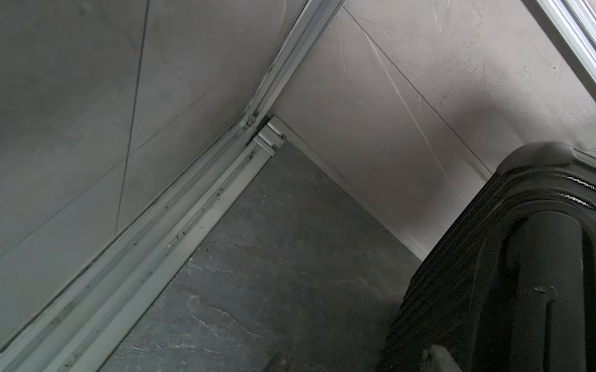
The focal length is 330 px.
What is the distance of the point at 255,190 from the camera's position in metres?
0.539

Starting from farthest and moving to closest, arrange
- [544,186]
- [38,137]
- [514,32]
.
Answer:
[514,32] → [544,186] → [38,137]

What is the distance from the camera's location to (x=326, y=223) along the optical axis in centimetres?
57.0

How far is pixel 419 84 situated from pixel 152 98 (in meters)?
0.329

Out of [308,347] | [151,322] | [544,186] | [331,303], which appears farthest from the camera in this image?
[331,303]

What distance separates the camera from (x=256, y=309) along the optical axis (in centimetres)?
46.9

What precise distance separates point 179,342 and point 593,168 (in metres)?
0.462

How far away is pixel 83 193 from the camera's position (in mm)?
275

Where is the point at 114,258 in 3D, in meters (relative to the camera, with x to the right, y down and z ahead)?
(-0.221, 0.086, 0.457)

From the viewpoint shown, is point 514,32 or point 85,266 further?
point 85,266

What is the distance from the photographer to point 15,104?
0.510ft

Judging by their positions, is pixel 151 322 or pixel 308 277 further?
pixel 308 277

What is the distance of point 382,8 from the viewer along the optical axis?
395 mm

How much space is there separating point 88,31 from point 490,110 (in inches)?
16.61

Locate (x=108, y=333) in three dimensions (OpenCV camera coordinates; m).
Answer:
(-0.204, 0.154, 0.407)

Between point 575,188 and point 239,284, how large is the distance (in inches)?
16.02

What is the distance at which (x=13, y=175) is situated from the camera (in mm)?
191

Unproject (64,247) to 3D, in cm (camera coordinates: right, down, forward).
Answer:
(-19.9, 5.1, 33.1)

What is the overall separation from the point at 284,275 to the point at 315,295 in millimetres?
57

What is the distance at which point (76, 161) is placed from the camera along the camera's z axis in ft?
0.763

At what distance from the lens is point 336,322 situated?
50.9 cm

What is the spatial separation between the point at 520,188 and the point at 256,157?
0.415 meters

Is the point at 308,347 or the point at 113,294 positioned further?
the point at 308,347
